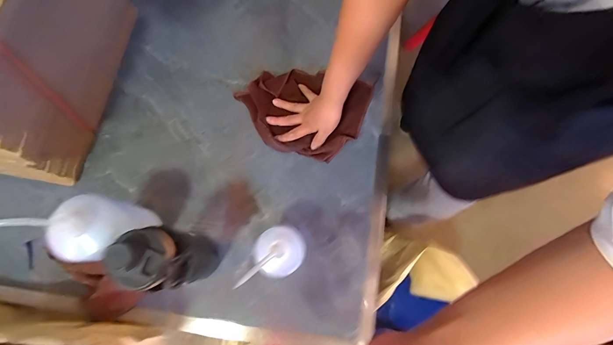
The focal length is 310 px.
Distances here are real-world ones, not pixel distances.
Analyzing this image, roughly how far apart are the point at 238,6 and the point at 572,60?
0.628 metres

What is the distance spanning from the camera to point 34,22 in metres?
0.460

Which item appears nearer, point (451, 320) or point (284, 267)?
point (451, 320)

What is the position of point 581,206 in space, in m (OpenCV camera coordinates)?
(0.830, 0.101, 0.935)

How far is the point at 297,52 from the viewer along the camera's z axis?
68.2 cm

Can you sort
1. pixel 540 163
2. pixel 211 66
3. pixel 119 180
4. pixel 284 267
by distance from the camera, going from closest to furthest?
pixel 284 267 → pixel 540 163 → pixel 119 180 → pixel 211 66

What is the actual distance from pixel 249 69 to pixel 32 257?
53.4 centimetres

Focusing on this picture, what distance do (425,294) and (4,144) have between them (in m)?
0.844

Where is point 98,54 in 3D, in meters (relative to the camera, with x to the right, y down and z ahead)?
(-0.431, -0.245, 0.644)

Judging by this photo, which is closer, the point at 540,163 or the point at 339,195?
the point at 540,163

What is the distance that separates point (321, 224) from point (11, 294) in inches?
22.30

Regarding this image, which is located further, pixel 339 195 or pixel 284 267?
pixel 339 195

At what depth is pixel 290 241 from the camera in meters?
0.431

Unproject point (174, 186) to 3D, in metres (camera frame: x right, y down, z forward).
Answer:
(-0.252, 0.027, 0.593)

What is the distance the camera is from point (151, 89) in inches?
25.79

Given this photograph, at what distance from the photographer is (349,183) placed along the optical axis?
2.022ft

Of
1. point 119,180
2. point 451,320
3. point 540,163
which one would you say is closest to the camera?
point 451,320

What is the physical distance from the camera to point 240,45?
0.679 meters

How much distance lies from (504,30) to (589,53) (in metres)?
0.146

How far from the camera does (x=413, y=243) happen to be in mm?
663

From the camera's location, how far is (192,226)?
56.7cm

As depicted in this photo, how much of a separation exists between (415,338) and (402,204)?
0.623 metres

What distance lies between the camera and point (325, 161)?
616mm
